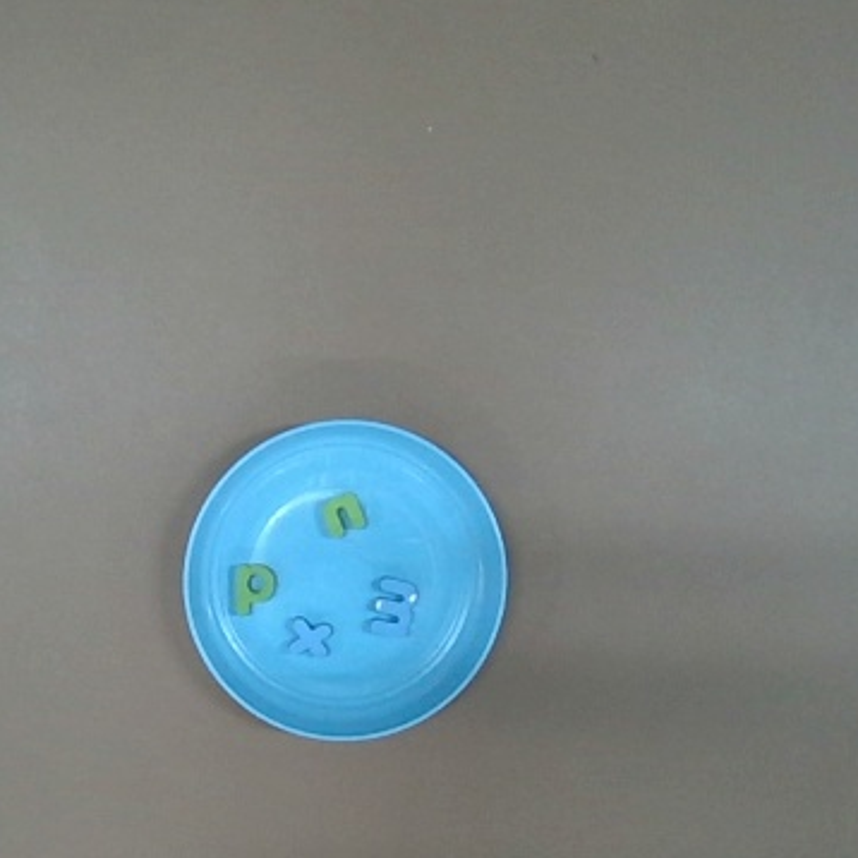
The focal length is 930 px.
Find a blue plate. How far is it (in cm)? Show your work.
Pixel: (343, 578)
Edge pixels: (185, 579), (506, 579)
Span in pixels = 506 - 185 = 321 px
Physical span ≈ 19.8 cm
Distance = focal length · physical span / span in pixels = 930 · 19.8 / 321 = 57.4 cm
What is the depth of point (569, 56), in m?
0.564
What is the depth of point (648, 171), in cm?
57.6
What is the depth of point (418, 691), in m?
0.593
